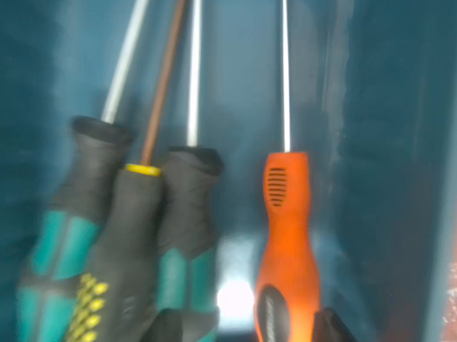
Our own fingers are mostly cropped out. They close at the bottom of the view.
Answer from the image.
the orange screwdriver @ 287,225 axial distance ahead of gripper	0.04 meters
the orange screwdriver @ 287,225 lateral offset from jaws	Right: 0.02 meters
